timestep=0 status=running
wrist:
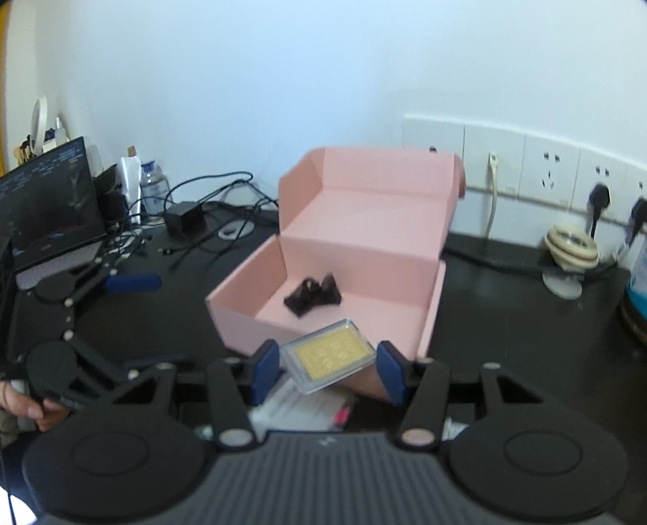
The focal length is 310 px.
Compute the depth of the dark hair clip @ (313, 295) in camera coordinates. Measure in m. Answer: Approximately 0.297 m.
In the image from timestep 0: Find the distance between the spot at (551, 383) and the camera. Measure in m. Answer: Depth: 0.195 m.
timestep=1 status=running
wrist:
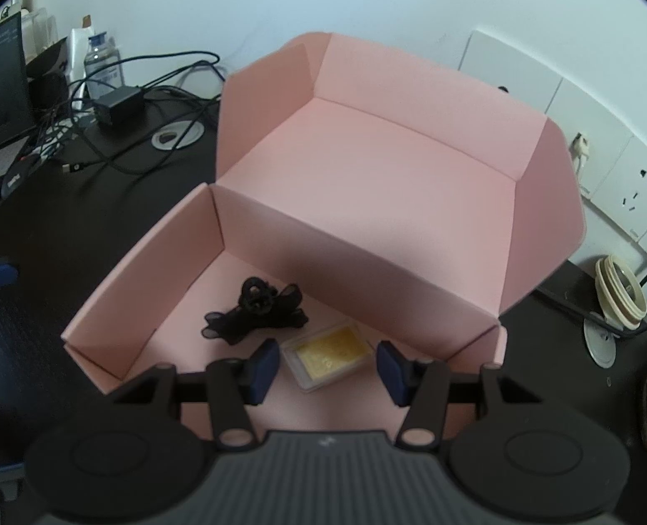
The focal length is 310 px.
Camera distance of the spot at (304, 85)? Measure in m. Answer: Roughly 0.187 m.
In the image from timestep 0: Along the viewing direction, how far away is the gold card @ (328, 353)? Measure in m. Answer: Roughly 0.147 m from the viewpoint.
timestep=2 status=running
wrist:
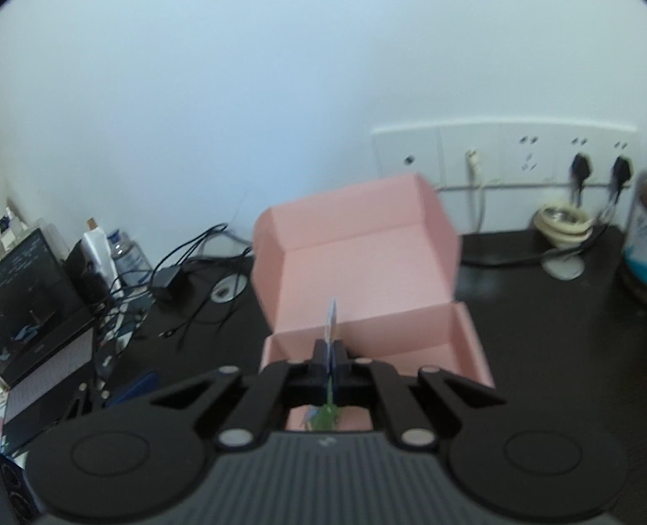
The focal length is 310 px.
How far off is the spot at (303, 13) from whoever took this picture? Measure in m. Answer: 0.295 m from the camera.
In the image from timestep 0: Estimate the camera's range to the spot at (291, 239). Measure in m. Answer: Depth: 0.319 m.
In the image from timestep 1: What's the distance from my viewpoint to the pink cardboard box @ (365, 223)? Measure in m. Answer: Close to 0.152 m.
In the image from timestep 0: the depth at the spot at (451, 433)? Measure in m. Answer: Its depth is about 0.173 m.
